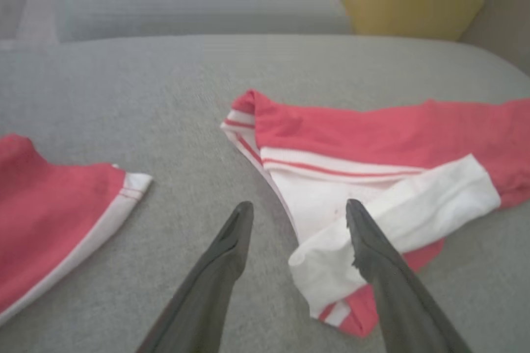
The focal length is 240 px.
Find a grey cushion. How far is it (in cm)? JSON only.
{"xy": [96, 18], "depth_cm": 33.3}
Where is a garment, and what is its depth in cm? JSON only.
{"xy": [57, 206], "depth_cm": 11.5}
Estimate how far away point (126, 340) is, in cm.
10.9
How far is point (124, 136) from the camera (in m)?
0.166
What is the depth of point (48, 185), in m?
0.121
